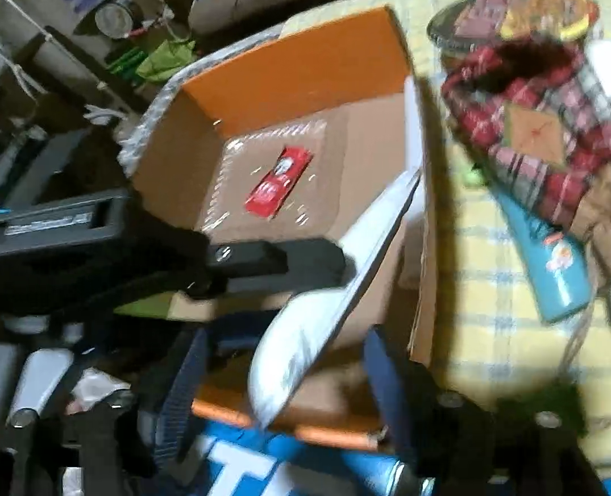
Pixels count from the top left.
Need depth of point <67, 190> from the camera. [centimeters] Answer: approximately 11.6 centimeters
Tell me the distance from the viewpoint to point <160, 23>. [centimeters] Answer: approximately 113.2 centimeters
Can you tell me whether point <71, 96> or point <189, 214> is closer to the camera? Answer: point <189, 214>
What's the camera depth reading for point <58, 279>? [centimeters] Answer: approximately 7.7 centimeters
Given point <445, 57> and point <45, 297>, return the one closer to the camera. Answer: point <45, 297>
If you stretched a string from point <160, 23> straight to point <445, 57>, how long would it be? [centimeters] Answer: approximately 133.5 centimeters
